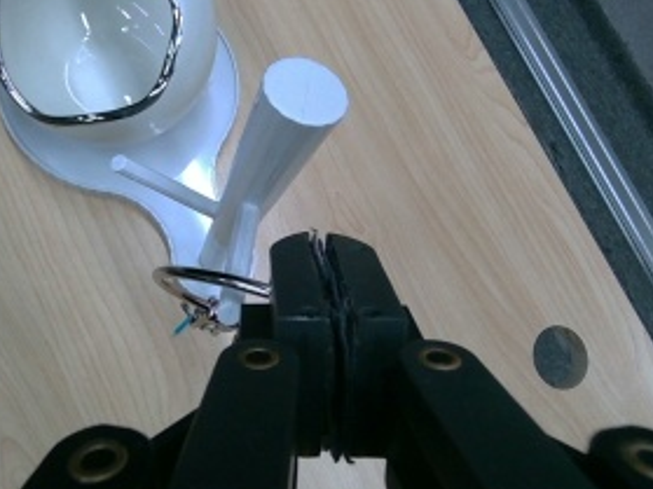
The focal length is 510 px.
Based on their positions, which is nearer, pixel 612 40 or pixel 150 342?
pixel 150 342

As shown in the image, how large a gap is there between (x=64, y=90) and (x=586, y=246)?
421 millimetres

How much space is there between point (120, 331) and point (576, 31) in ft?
4.317

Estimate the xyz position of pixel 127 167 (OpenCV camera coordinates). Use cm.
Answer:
(-7.7, -3.0, 19.0)

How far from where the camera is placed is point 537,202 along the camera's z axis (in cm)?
44.1

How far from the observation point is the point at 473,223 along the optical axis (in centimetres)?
42.0

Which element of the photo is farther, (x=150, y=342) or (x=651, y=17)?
(x=651, y=17)

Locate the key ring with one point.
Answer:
(211,281)

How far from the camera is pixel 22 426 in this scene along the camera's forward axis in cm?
29.8

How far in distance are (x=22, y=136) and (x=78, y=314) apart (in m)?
0.125

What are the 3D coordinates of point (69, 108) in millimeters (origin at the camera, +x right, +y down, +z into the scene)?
(-169, -89, 317)

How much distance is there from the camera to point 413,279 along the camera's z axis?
1.302ft

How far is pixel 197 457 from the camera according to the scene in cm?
5.2

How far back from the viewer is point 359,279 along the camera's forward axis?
90mm

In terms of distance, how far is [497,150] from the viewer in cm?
43.9

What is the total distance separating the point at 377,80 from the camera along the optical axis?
1.376 feet

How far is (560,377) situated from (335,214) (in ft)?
0.733
